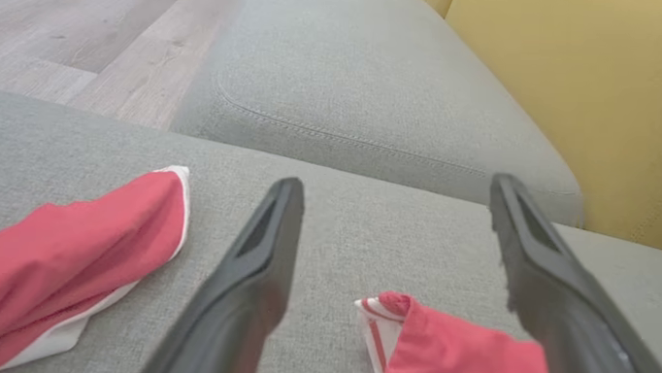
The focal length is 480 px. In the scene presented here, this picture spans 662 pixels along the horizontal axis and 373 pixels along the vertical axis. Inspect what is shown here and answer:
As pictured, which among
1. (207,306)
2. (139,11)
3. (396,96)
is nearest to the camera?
(207,306)

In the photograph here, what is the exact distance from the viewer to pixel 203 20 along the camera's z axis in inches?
66.46

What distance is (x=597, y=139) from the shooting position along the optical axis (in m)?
0.701

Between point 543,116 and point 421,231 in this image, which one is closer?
point 421,231

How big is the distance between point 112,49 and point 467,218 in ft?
3.945

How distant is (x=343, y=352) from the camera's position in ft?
0.800

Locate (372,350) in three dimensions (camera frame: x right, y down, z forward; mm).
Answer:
(21, 81, 241)

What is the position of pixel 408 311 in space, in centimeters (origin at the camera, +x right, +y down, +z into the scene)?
(3.6, 5.7, 22.1)

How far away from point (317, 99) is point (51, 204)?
354mm

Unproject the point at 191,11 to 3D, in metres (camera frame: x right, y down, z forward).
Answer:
(-0.497, -0.632, 1.733)

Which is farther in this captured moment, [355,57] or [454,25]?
[454,25]

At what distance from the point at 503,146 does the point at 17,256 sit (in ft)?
1.867

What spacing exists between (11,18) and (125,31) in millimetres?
269

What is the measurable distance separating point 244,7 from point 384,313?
2.426 feet

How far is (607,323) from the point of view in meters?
0.065

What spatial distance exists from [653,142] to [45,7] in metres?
1.528

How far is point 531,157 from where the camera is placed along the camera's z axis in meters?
0.639

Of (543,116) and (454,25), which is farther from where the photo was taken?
(454,25)

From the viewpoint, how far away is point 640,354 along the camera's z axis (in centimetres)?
6.1

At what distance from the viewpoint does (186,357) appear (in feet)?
0.228

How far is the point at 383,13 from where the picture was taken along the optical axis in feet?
3.302

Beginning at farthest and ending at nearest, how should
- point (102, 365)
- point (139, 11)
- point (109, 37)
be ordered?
point (139, 11) → point (109, 37) → point (102, 365)

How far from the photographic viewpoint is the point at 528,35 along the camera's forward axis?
972mm
